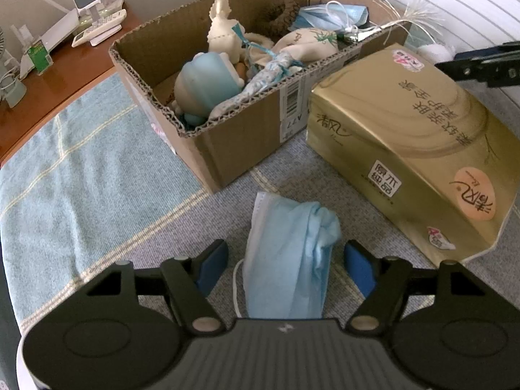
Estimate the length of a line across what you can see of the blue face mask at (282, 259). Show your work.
Physical size ≈ 4.3 cm
Endpoints: (246, 252), (329, 268)
Size in pixels = sqrt((329 - 246)^2 + (268 - 252)^2) = 85 px
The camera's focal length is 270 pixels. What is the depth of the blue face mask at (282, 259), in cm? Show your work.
Distance from the camera = focal length * physical size / size in pixels = 270 * 4.3 / 85 = 13.7 cm
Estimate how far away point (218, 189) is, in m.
0.174
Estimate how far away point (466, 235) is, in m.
0.113
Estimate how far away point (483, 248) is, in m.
0.105
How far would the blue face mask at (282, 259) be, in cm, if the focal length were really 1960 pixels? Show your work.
Distance from the camera = focal length * physical size / size in pixels = 1960 * 4.3 / 85 = 99.2 cm
